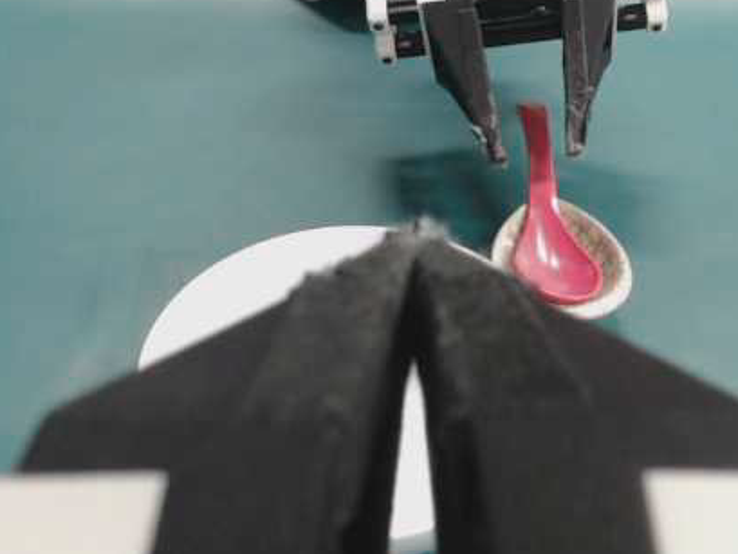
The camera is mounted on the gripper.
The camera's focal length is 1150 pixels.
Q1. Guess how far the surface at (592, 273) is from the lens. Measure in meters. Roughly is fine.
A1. 0.50 m, roughly.

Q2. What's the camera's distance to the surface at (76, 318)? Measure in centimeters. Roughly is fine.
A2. Maybe 50 cm.

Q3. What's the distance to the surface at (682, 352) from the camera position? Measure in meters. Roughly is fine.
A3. That's 0.49 m.

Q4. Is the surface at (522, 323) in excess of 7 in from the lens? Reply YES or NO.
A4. NO

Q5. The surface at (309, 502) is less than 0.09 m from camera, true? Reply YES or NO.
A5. YES

